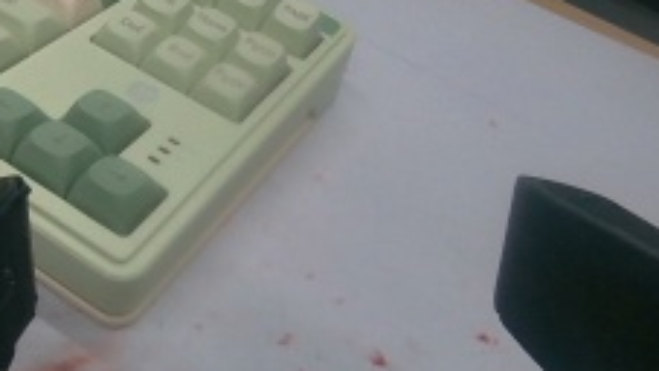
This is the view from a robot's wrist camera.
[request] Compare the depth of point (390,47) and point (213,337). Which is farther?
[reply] point (390,47)
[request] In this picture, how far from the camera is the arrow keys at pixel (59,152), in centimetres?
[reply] 15.1
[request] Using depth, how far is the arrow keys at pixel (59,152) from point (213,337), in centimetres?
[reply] 6.3
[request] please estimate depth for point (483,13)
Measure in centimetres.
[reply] 39.8
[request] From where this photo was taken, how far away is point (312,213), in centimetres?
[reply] 21.6
